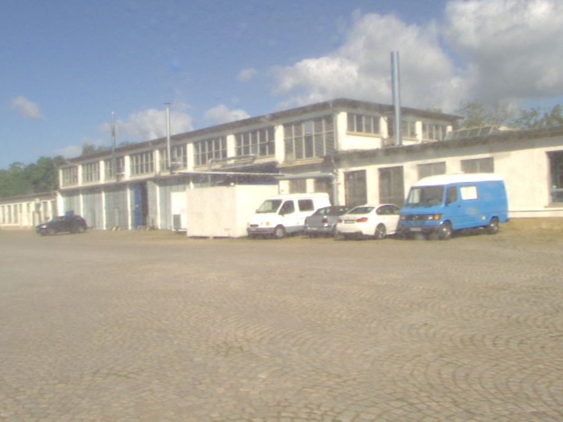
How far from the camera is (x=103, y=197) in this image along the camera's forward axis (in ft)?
184

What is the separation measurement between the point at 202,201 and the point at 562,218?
57.3 feet

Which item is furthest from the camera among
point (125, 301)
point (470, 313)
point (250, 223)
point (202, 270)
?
point (250, 223)

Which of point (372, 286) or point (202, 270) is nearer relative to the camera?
point (372, 286)

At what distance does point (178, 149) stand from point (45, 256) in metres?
26.9

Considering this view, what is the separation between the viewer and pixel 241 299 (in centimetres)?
919

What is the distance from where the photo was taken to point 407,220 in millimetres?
22597

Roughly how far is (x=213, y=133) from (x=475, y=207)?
78.6 feet

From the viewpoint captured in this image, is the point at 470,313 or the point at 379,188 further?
the point at 379,188

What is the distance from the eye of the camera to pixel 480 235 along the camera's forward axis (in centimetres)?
2428

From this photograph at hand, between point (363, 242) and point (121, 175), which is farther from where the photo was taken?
point (121, 175)

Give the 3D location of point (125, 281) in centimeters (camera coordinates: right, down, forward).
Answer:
(-332, 144, 1205)

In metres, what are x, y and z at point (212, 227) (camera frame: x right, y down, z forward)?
(-3.78, 0.84, 30.92)

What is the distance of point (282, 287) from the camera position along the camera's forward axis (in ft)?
34.1

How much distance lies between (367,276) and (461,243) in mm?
9321

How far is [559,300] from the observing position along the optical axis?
906 cm

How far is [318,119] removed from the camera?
117 feet

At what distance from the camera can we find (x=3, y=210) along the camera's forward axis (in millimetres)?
76705

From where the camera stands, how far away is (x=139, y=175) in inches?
1993

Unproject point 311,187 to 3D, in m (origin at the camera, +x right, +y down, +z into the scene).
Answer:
(1.82, -1.40, 35.97)

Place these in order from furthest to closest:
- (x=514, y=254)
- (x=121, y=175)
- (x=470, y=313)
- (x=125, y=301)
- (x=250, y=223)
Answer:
(x=121, y=175), (x=250, y=223), (x=514, y=254), (x=125, y=301), (x=470, y=313)

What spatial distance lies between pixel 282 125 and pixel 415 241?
1747cm

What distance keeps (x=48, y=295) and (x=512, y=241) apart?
1585 cm
